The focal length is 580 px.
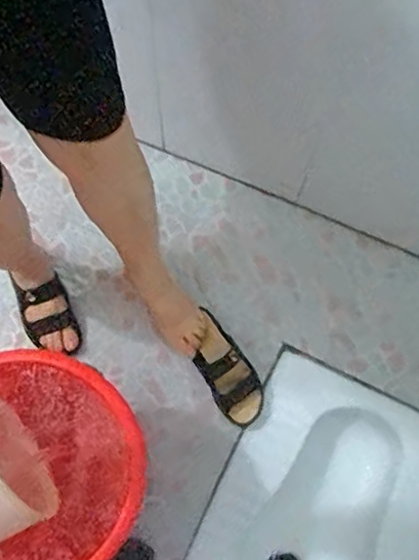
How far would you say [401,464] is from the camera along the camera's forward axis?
1076 millimetres

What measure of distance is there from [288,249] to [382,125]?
36.8 centimetres

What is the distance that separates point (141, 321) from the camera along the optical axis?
3.695ft

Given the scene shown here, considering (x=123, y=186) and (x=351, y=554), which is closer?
(x=123, y=186)

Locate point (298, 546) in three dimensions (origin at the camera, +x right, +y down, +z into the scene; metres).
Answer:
(0.181, 0.537, 1.136)

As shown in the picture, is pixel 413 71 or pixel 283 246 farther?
pixel 283 246

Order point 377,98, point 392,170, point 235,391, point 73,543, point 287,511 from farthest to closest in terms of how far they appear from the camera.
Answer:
point 287,511 > point 235,391 > point 392,170 > point 377,98 > point 73,543

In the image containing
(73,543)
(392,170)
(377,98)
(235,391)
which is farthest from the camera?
(235,391)

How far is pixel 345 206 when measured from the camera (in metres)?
1.124

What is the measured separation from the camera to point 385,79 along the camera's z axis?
80.4cm

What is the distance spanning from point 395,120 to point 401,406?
53.8cm

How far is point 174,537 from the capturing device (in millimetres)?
994

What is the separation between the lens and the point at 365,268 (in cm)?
116.8

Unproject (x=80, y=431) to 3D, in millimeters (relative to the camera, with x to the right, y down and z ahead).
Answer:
(-180, 211, 794)

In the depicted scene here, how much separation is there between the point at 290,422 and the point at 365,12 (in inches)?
26.67

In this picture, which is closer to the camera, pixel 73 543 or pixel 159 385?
pixel 73 543

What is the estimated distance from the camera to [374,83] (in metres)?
0.817

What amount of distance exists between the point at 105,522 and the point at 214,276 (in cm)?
55.7

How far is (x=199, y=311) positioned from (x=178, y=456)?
27.3 cm

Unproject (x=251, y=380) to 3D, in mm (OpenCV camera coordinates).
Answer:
(78, 186, 1065)

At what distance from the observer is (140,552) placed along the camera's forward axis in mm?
977

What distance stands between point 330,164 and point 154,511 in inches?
26.56

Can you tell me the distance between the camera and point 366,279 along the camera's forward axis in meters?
1.160
